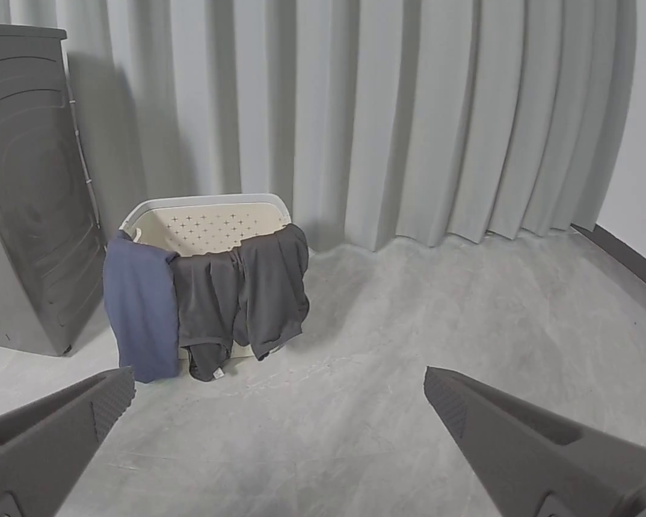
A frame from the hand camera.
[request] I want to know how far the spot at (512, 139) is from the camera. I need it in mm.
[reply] I'd estimate 1122 mm.
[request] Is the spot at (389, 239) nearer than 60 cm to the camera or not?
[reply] no
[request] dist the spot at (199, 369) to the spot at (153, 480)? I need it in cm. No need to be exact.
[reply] roughly 26 cm
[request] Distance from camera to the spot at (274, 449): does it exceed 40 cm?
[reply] yes
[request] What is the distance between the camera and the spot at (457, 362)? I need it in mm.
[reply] 811 mm.
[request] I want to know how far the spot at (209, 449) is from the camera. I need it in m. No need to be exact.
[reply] Approximately 0.57 m.
